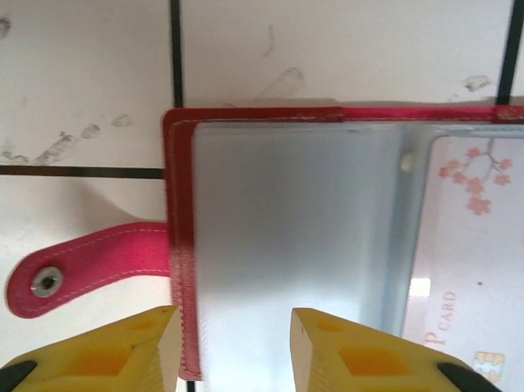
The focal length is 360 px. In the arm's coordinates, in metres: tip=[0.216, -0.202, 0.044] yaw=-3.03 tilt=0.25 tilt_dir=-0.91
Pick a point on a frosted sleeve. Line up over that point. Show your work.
Frosted sleeve: pixel (295, 237)
Spot straight below the gripper: (247, 268)
Error right in the image ≈ 0.016 m
Error up in the image ≈ 0.012 m
Image right, in the arm's axes = (cos(yaw), sin(yaw)) = (cos(-3.03), sin(-3.03)) = (-0.994, -0.111)
Image up, in the arm's axes = (-sin(yaw), cos(yaw)) = (0.111, -0.994)
Move = error right · image right + error up · image up = 0.016 · (-0.994, -0.111) + 0.012 · (0.111, -0.994) = (-0.015, -0.014) m
New position = tip + move = (0.216, -0.202) + (-0.015, -0.014) = (0.201, -0.216) m
Length of the move = √((-0.015)² + (-0.014)²) = 0.021 m
Lined up to begin with (within 0.02 m)? 0.021 ≥ 0.02, so no
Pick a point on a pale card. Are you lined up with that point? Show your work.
Pale card: pixel (474, 264)
Spot straight below the gripper: (247, 268)
Error right in the image ≈ 0.071 m
Error up in the image ≈ 0.007 m
Image right, in the arm's axes = (cos(yaw), sin(yaw)) = (cos(-3.03), sin(-3.03)) = (-0.994, -0.111)
Image up, in the arm's axes = (-sin(yaw), cos(yaw)) = (0.111, -0.994)
Move = error right · image right + error up · image up = 0.071 · (-0.994, -0.111) + 0.007 · (0.111, -0.994) = (-0.070, -0.015) m
New position = tip + move = (0.216, -0.202) + (-0.070, -0.015) = (0.146, -0.217) m
Length of the move = √((-0.070)² + (-0.015)²) = 0.072 m
Lined up (within 0.02 m)? 0.072 ≥ 0.02, so no
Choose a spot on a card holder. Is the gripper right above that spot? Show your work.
Card holder: pixel (178, 200)
Spot straight below the gripper: (247, 268)
Error right in the image ≈ -0.023 m
Error up in the image ≈ 0.024 m
Image right, in the arm's axes = (cos(yaw), sin(yaw)) = (cos(-3.03), sin(-3.03)) = (-0.994, -0.111)
Image up, in the arm's axes = (-sin(yaw), cos(yaw)) = (0.111, -0.994)
Move = error right · image right + error up · image up = -0.023 · (-0.994, -0.111) + 0.024 · (0.111, -0.994) = (0.026, -0.021) m
New position = tip + move = (0.216, -0.202) + (0.026, -0.021) = (0.242, -0.223) m
Length of the move = √(0.026² + (-0.021)²) = 0.033 m
Lined up (within 0.02 m)? 0.033 ≥ 0.02, so no
